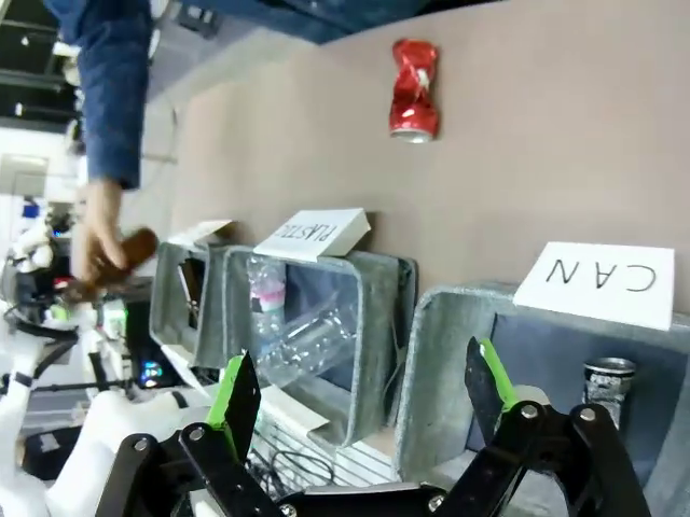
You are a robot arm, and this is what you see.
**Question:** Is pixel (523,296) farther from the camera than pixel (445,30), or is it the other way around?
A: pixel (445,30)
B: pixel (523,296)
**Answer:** A

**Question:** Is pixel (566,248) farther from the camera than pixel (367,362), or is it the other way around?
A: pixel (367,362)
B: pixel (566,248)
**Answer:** A

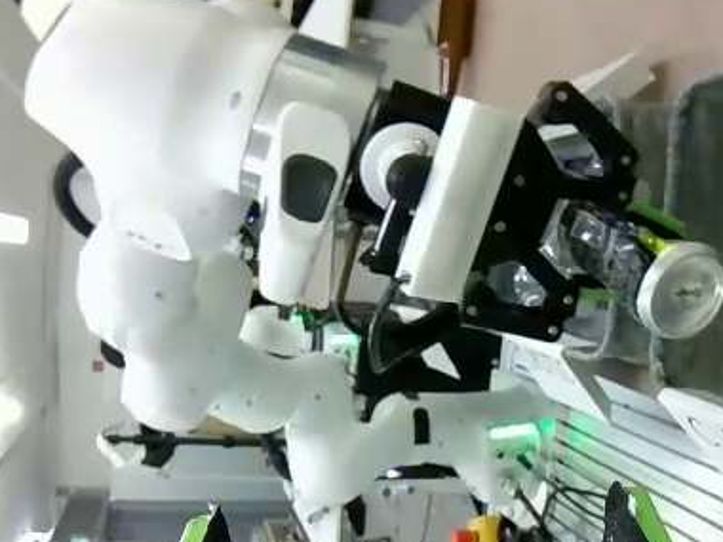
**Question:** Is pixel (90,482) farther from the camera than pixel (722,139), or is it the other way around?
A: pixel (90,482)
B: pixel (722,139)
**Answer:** A

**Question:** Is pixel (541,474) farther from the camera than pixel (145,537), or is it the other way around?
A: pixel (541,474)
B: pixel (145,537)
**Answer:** B

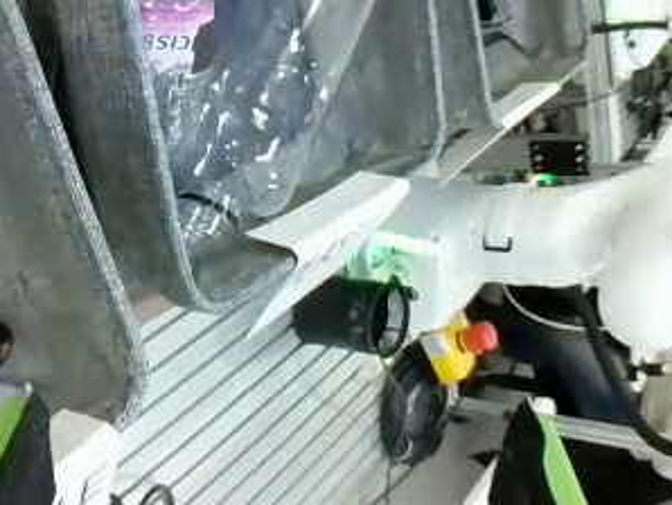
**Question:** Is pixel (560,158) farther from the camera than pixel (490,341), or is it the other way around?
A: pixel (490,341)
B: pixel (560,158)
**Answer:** B

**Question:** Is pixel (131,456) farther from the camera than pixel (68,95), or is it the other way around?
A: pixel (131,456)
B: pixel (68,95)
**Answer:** A

